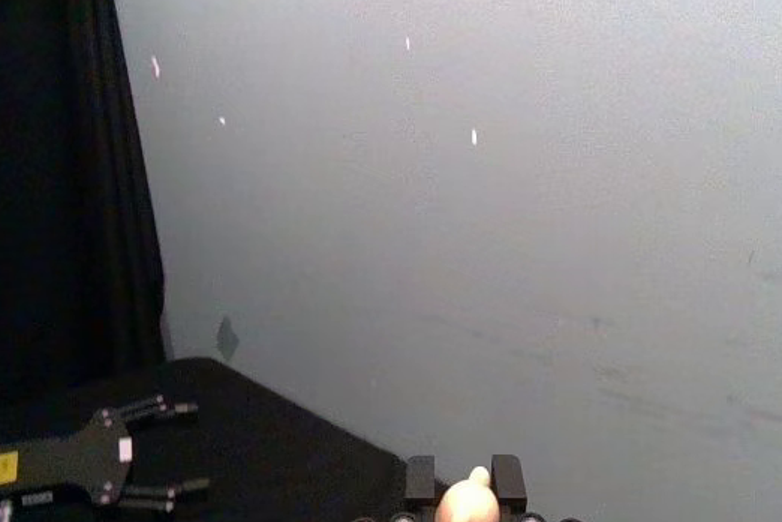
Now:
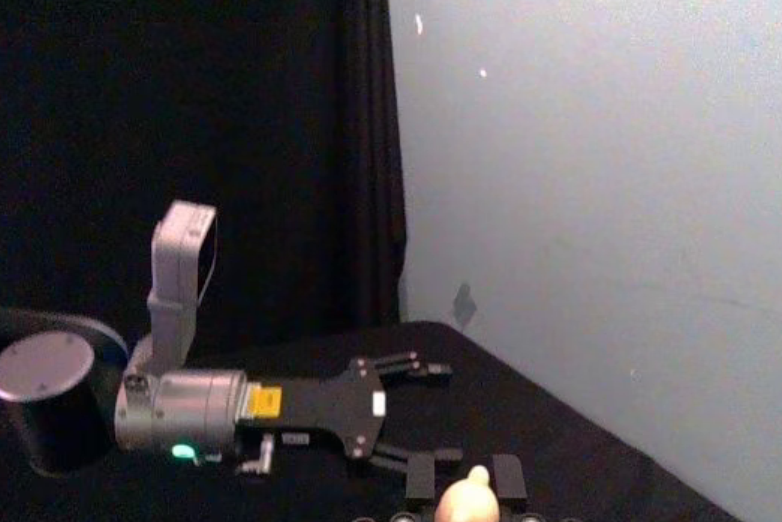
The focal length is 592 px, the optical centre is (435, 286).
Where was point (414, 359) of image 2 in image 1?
[160, 402]
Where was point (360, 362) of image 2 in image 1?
[104, 413]
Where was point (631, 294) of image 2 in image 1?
[364, 317]
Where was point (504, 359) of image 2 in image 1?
[267, 385]
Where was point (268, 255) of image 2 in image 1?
[0, 305]
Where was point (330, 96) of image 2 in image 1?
[63, 132]
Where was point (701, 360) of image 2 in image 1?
[420, 368]
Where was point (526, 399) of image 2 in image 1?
[287, 421]
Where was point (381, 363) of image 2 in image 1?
[126, 411]
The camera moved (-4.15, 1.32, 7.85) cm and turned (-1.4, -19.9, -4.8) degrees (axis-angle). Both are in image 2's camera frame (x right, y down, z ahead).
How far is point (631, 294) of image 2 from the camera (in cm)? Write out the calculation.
Same point in image 1: (364, 317)
Lens distortion: small
Without the rotation = (364, 317) rotated by (1.4, 19.9, 4.8) degrees = (570, 305)
Disparity in x = 570 − 631 = -61 px
Pixels from centre = 570 − 435 = 135 px
Depth = (focal length × move right − pixels from centre × move ahead) ÷ disparity = (592 × (-4.15) − 135 × 7.85) ÷ (-61) = (-2456.8 − 1059.75) ÷ (-61) = -3516.55 ÷ (-61) = 57.6 cm
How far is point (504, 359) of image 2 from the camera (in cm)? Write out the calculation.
Same point in image 1: (267, 385)
Lens distortion: small
Without the rotation = (267, 385) rotated by (1.4, 19.9, 4.8) degrees = (470, 361)
Disparity in x = 470 − 504 = -34 px
Pixels from centre = 470 − 435 = 35 px
Depth = (focal length × move right − pixels from centre × move ahead) ÷ disparity = (592 × (-4.15) − 35 × 7.85) ÷ (-34) = (-2456.8 − 274.75) ÷ (-34) = -2731.55 ÷ (-34) = 80.3 cm
